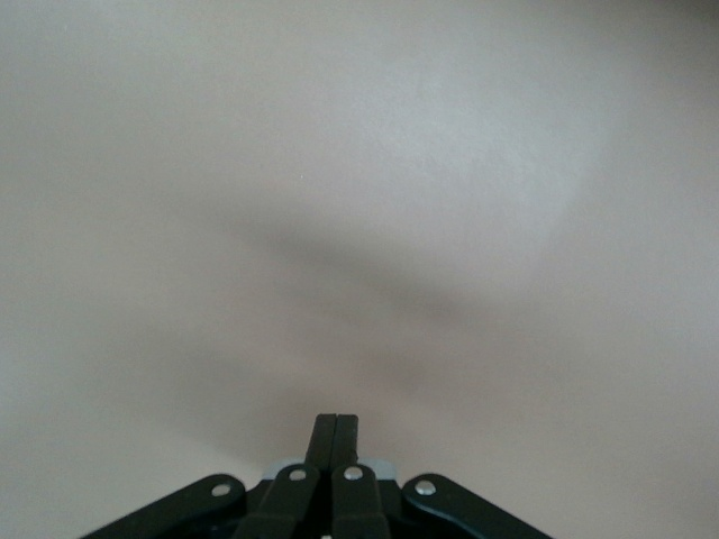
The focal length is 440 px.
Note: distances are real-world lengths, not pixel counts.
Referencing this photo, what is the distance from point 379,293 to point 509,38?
284 millimetres

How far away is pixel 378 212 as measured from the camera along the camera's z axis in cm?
46.2

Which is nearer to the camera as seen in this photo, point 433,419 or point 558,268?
point 558,268

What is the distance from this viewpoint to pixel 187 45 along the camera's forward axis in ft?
1.473

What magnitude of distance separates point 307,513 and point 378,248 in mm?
376

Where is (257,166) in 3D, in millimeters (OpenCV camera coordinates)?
(-113, -116, 466)

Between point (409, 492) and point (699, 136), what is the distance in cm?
47.4

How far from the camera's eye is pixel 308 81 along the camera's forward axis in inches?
17.44

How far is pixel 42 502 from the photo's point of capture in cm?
58.6

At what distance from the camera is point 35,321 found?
53.5cm

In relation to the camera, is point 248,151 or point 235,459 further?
point 235,459

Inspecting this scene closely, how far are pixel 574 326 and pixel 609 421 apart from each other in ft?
0.396

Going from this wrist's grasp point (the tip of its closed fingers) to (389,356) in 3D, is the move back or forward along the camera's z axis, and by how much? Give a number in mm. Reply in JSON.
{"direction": "forward", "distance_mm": 329}

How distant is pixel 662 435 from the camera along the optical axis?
1.573 feet

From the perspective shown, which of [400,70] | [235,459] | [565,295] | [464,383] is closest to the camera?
[400,70]

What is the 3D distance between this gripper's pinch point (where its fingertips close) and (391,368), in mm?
338

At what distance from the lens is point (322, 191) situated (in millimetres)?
464

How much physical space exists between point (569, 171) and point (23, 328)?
662 millimetres

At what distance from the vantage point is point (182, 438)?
0.546m

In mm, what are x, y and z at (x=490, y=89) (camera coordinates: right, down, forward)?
(125, -182, 425)

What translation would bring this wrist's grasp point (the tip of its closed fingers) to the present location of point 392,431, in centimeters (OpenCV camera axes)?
(4.5, 12.3, 34.8)

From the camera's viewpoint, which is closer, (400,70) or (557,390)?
(400,70)

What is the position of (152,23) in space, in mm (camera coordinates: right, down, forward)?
(-219, -261, 448)

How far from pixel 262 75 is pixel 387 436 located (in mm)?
424

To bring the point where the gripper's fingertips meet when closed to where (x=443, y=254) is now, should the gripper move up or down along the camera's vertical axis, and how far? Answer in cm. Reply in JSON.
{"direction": "up", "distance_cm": 8.4}

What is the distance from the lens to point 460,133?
437 millimetres

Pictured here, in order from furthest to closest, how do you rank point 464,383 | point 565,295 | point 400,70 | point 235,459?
point 235,459 > point 464,383 > point 565,295 > point 400,70
